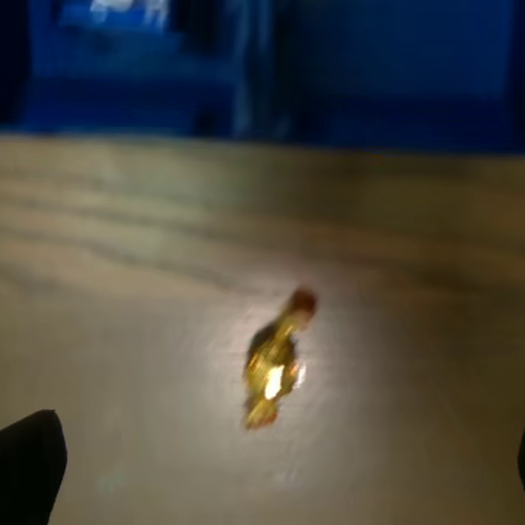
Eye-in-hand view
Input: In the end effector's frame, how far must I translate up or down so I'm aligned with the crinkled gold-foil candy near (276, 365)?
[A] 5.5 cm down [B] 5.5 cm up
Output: A
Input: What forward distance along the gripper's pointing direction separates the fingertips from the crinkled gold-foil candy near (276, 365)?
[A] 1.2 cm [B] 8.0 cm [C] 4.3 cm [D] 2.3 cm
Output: B
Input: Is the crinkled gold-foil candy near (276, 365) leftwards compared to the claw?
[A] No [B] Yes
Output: B
